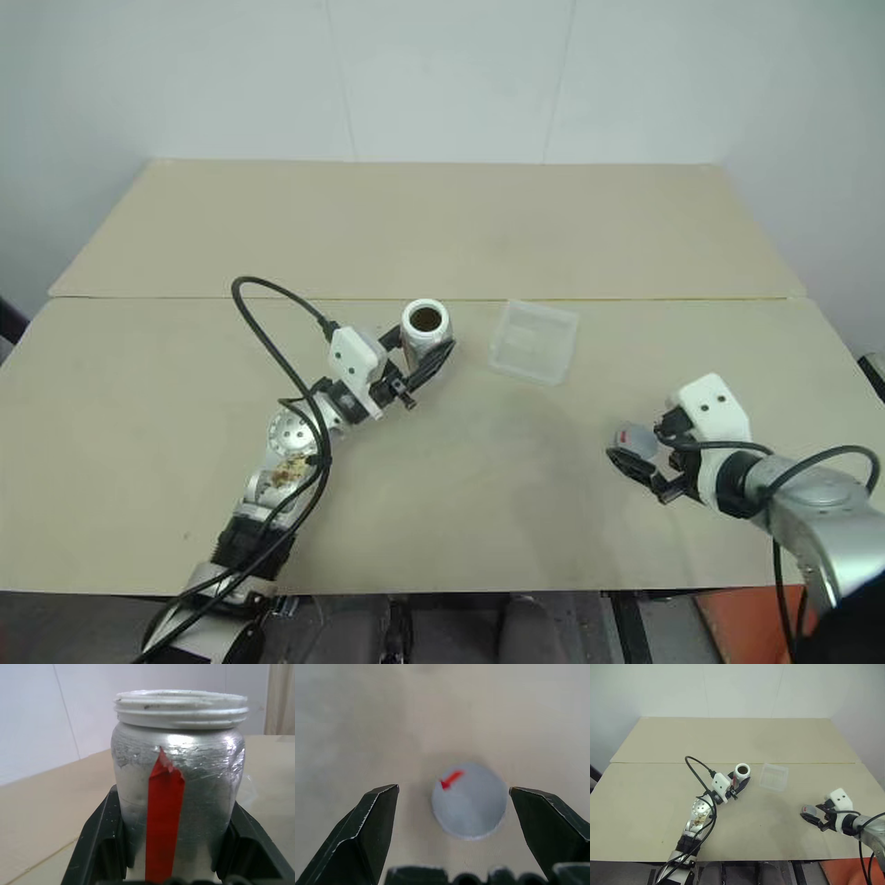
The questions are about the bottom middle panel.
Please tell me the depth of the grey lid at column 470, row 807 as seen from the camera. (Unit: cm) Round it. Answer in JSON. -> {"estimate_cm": 11}
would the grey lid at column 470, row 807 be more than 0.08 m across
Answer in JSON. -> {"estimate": false}
